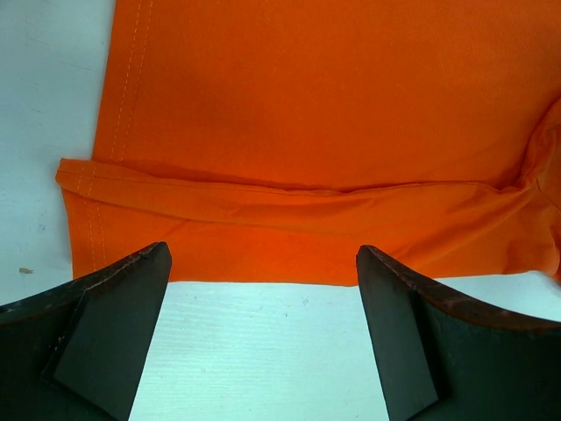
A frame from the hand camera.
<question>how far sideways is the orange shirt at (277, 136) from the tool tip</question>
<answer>0.7 centimetres to the right</answer>
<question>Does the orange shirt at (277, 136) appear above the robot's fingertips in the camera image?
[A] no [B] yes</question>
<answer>B</answer>
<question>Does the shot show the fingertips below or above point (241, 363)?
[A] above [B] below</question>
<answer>A</answer>
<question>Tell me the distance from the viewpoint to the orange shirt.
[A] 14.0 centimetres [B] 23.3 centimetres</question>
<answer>B</answer>
